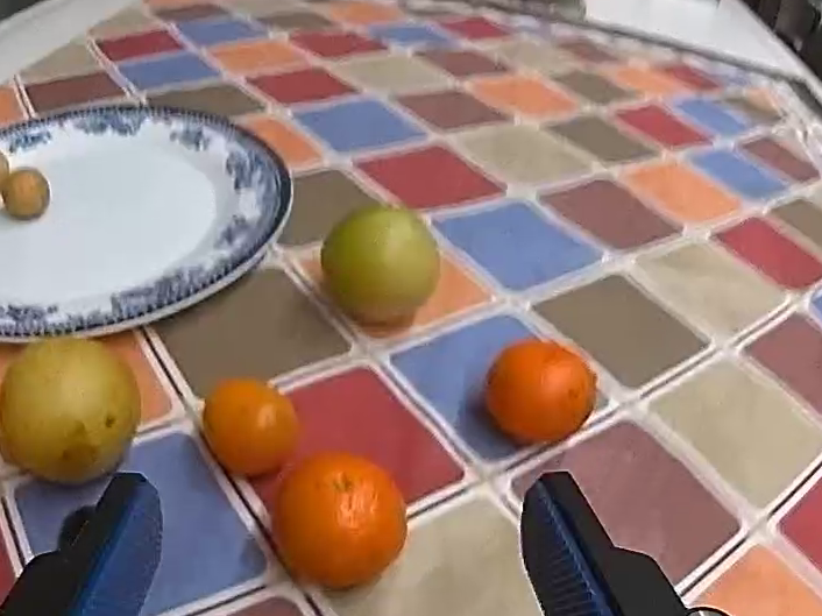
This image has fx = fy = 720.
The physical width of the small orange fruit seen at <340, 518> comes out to 3.8 cm.
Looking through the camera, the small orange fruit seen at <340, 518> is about 19.3 cm away.
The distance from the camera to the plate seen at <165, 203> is 36.6 cm.
